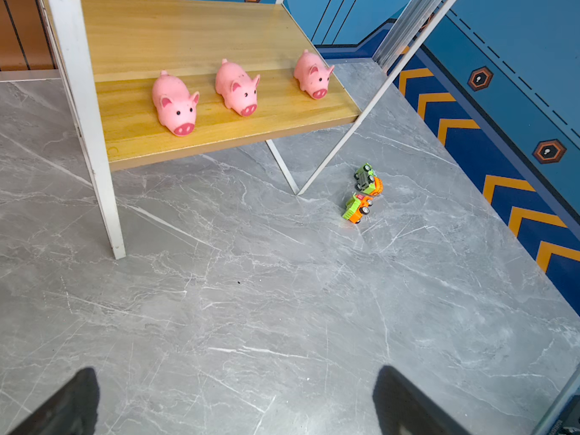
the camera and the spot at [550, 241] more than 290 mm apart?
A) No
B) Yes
B
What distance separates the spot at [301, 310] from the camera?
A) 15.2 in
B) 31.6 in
A
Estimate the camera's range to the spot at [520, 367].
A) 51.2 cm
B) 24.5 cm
A
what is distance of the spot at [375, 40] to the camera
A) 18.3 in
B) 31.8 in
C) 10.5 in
B
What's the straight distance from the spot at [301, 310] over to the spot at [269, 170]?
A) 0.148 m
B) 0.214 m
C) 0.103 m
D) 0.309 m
B
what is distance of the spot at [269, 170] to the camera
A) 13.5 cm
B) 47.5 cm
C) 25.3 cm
B
